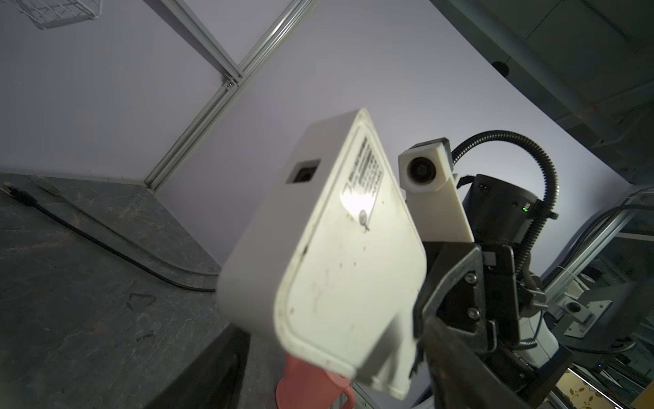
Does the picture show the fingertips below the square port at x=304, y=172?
Yes.
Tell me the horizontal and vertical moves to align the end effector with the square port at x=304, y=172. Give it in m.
Correction is 0.007 m left and 0.063 m up.
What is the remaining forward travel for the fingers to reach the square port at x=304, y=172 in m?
0.006 m in the pointing direction.
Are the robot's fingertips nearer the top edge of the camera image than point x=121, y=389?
Yes.
